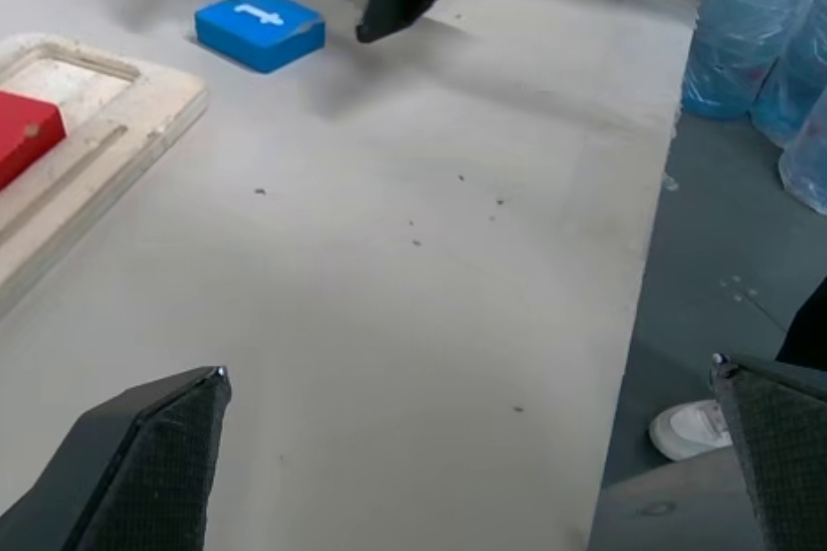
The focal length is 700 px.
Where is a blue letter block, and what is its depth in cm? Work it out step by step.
Position in the image: (258, 27)
Opposite edges: (212, 4), (308, 52)
Apparent span = √((308 - 212)² + (52 - 4)²) = 107 px
Real span ≈ 3.4 cm
Distance = focal length × real span / apparent span = 700 × 3.4 / 107 = 22.2 cm
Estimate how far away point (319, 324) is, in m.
0.152
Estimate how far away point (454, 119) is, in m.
0.216
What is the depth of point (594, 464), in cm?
14.1
